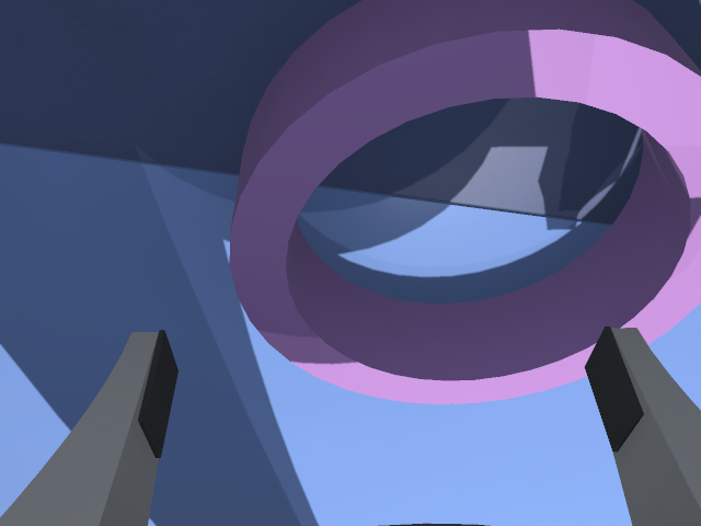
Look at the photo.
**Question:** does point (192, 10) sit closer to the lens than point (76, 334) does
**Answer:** Yes.

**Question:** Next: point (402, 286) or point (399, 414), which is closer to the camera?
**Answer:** point (402, 286)

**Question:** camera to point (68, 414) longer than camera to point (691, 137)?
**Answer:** Yes.

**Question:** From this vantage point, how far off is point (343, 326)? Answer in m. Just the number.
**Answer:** 0.144

